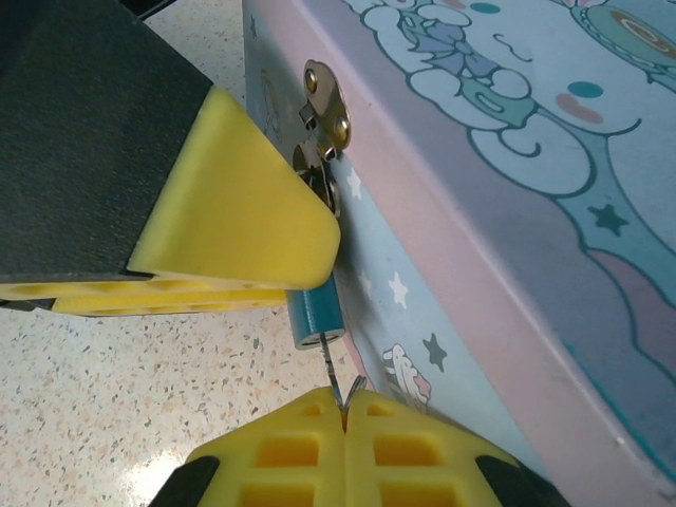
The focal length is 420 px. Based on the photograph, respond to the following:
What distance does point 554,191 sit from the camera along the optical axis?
6.1 cm

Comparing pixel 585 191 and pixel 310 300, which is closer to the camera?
pixel 585 191

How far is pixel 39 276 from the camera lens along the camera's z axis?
62mm

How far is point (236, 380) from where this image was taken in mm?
184

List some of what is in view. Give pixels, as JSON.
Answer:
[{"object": "key", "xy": [332, 373]}]

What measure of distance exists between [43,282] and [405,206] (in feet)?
0.19

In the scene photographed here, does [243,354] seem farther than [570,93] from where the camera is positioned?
Yes

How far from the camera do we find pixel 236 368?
186 millimetres

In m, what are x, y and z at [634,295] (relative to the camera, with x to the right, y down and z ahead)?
(0.038, 0.005, 0.052)

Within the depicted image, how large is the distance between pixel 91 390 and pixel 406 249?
7.76 inches

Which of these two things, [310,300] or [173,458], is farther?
[173,458]

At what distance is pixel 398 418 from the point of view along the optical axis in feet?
0.25

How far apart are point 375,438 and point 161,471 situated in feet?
0.48

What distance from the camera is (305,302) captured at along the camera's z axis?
0.09m

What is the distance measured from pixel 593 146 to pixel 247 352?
160 mm

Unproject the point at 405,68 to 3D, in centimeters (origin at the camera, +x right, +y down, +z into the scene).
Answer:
(1.2, -3.4, 7.4)

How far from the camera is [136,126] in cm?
6.7

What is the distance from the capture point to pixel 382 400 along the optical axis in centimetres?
8.3
